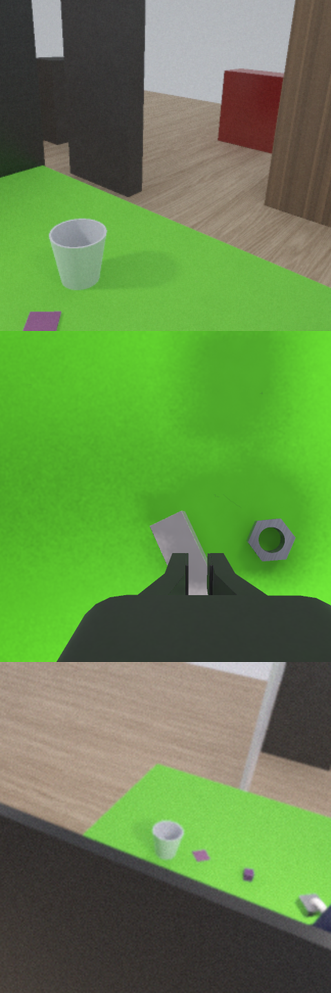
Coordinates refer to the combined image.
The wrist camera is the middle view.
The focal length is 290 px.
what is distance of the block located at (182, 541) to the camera 7.2 in
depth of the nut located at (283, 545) 7.0 in
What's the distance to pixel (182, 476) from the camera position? 8.1 in
